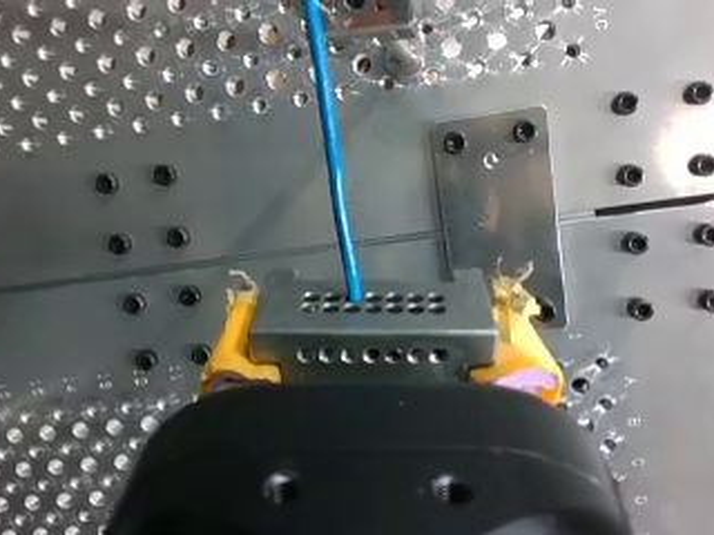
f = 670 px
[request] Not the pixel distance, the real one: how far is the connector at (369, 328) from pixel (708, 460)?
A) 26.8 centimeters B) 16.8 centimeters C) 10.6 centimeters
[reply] A)
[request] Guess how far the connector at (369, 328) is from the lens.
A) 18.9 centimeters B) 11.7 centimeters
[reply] B)
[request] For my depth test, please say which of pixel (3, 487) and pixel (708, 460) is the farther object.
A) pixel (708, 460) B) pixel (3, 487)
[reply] B)
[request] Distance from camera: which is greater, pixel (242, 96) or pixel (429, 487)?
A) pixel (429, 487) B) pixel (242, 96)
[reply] B)
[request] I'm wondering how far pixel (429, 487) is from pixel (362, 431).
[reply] 1.1 centimeters
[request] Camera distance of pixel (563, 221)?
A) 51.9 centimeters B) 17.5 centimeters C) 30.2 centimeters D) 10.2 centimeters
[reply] C)
